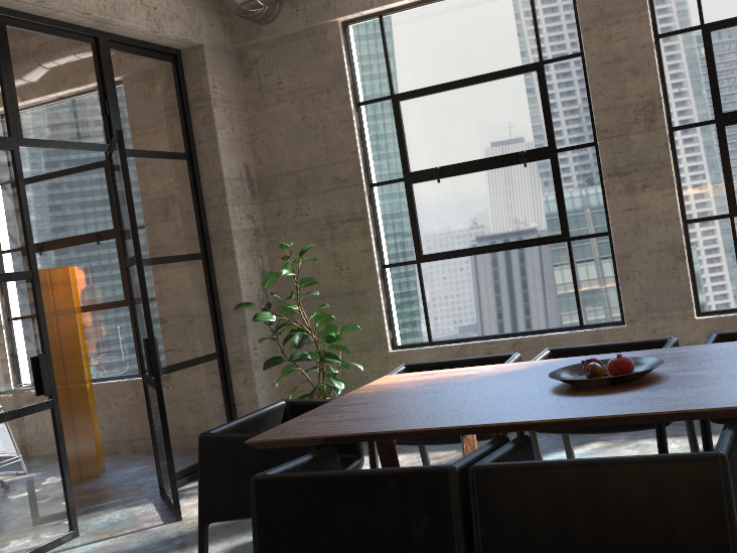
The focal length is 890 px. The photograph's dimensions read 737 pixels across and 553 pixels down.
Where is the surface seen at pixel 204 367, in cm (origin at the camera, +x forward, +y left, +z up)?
(665, 120, -66)

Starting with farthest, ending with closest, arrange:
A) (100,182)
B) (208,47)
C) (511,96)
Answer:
(100,182) → (208,47) → (511,96)

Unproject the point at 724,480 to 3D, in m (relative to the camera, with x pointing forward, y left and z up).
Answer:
(2.21, -0.89, -0.51)

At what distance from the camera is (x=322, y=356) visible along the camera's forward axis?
6.47 meters

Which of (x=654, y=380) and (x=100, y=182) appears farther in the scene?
(x=100, y=182)

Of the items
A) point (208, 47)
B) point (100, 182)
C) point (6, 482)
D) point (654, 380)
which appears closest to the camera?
point (654, 380)

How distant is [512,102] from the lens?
628cm

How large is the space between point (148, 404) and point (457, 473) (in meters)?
3.90

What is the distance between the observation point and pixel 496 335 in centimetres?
645

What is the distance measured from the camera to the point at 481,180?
643 centimetres

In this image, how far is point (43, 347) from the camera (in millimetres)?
5300

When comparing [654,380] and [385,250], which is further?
[385,250]

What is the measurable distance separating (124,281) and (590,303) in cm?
403

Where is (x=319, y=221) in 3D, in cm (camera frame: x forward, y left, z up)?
(693, 38, 43)

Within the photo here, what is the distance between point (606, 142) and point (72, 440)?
456 cm

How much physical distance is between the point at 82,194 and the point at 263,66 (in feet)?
7.07

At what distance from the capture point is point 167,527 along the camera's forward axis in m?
5.23

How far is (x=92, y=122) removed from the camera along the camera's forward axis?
5901 mm

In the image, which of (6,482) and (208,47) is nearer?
(6,482)

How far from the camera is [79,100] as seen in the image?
5.82m

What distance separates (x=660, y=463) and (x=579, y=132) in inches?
164

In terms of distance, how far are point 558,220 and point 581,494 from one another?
13.3 feet

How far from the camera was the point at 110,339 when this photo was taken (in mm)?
7988
